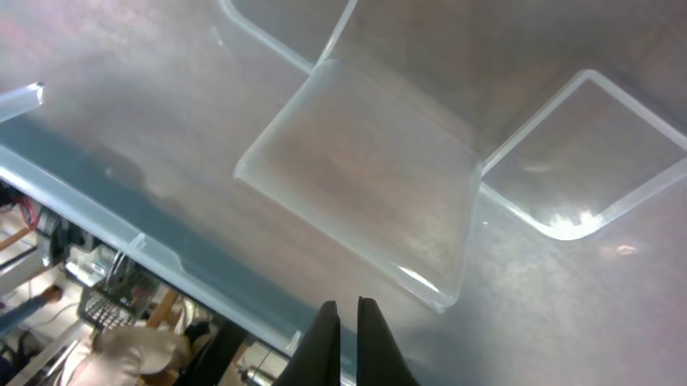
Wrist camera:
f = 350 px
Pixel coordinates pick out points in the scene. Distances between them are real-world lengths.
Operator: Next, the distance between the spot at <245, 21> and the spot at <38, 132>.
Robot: About 22.7 centimetres.
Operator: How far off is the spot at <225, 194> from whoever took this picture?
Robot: It's about 26.3 centimetres away.
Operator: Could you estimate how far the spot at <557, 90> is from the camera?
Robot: Roughly 16.3 centimetres.
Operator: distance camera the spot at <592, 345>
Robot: That's 24.2 centimetres.
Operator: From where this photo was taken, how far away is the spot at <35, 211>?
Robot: The depth is 29.9 centimetres.
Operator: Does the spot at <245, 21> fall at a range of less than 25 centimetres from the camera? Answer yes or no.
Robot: yes
